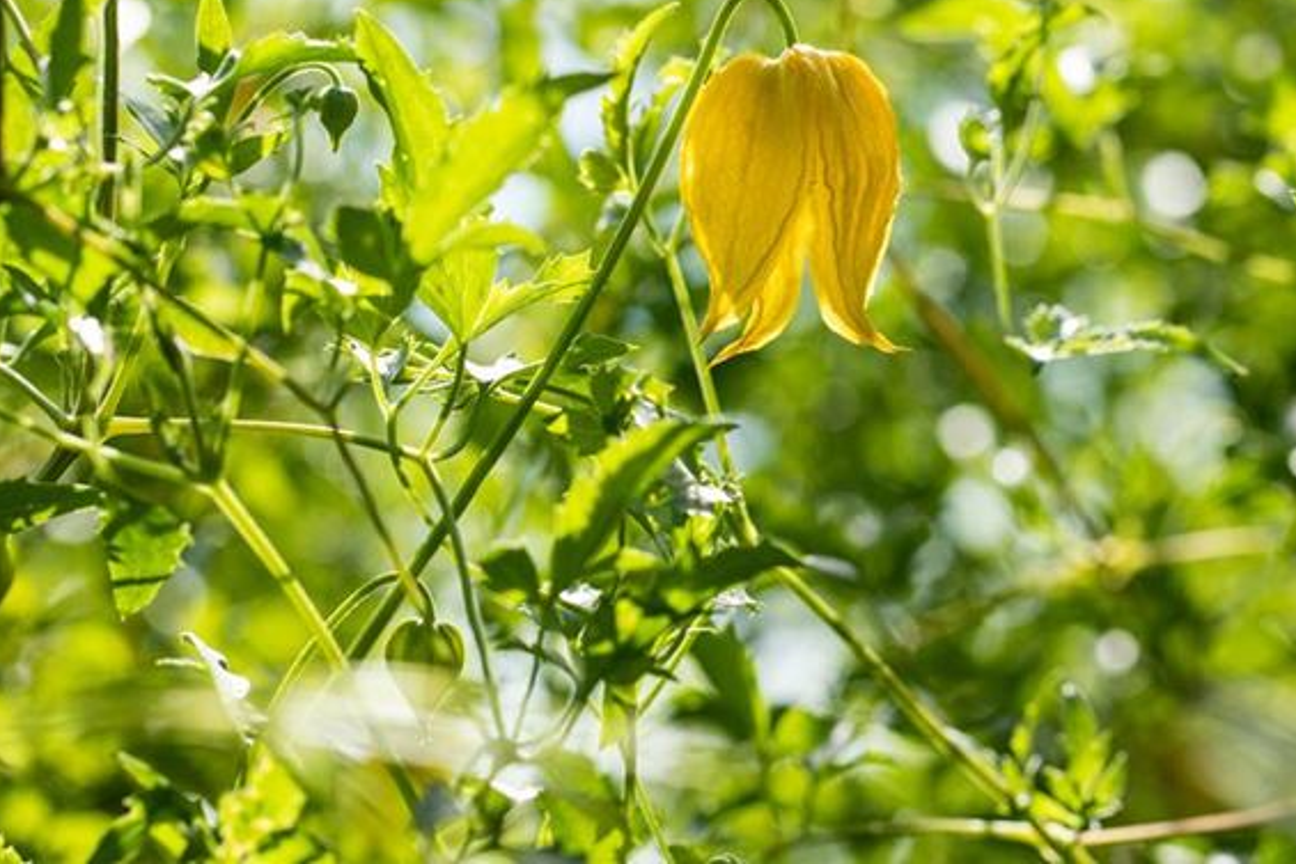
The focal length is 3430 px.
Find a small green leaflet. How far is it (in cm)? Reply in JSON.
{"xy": [615, 491], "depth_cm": 36.0}
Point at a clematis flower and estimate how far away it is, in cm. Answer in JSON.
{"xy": [790, 191], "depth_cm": 43.4}
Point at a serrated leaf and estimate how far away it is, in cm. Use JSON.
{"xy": [1092, 338], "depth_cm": 46.6}
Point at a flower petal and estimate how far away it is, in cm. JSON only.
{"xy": [849, 191], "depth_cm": 43.9}
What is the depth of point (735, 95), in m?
0.435
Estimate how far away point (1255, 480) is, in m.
0.583
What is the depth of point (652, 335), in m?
0.607
